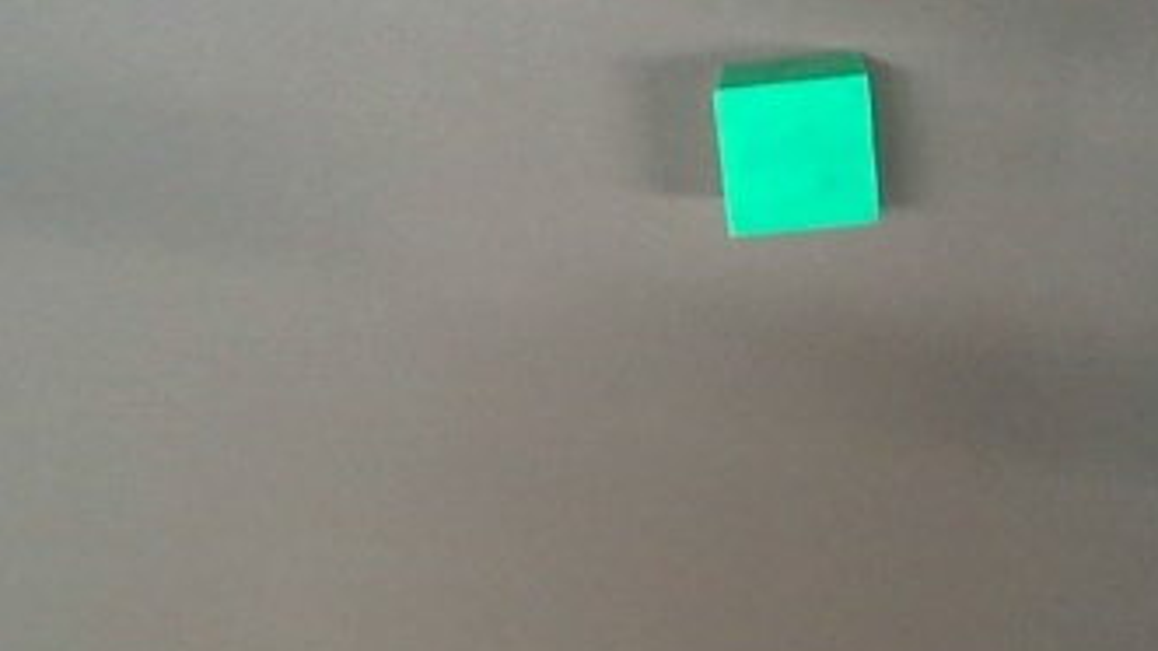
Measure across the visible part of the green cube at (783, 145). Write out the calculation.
Actual size ≈ 3.5 cm
Edge pixels: (722, 151), (875, 137)
Apparent size = √((875 − 722)² + (151 − 137)²) = 154 px
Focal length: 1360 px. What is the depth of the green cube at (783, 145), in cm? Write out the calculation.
Distance from the camera = focal length × actual size ÷ apparent size = 1360 × 3.5 ÷ 154 = 30.9 cm
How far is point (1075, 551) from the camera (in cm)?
38.0
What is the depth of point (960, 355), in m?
0.36
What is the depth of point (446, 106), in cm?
34.3
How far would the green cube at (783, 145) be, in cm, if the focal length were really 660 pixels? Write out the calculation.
Distance from the camera = focal length × actual size ÷ apparent size = 660 × 3.5 ÷ 154 = 15.0 cm
